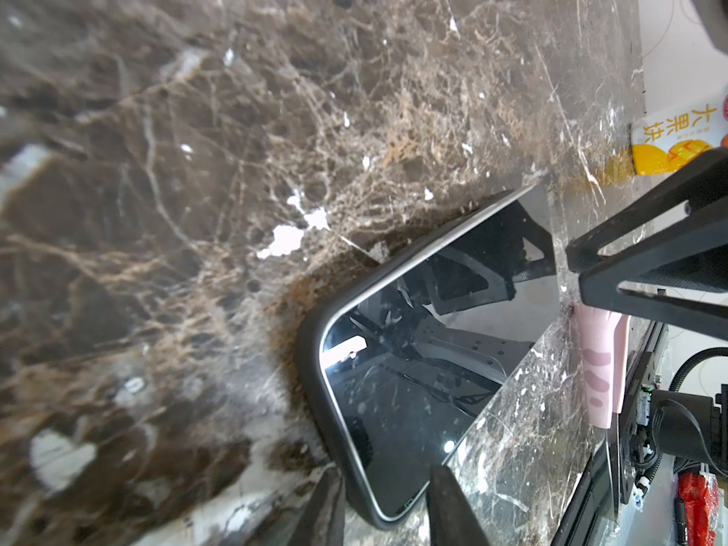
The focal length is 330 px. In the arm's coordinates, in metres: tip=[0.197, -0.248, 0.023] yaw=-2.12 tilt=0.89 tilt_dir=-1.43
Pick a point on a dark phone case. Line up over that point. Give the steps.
Dark phone case: at (311, 360)
Where the gripper would land: (369, 482)
Error right in the image ≈ -0.019 m
Error up in the image ≈ 0.035 m
Image right, in the arm's axes = (cos(yaw), sin(yaw)) = (cos(-2.12), sin(-2.12)) = (-0.522, -0.853)
Image up, in the arm's axes = (-sin(yaw), cos(yaw)) = (0.853, -0.522)
Move = error right * image right + error up * image up = -0.019 * (-0.522, -0.853) + 0.035 * (0.853, -0.522) = (0.040, -0.002) m
New position = tip + move = (0.197, -0.248) + (0.040, -0.002) = (0.237, -0.250) m
Length of the move = sqrt(0.040^2 + (-0.002)^2) = 0.040 m
Lined up before moving (within 0.02 m)? 0.040 >= 0.02, so no
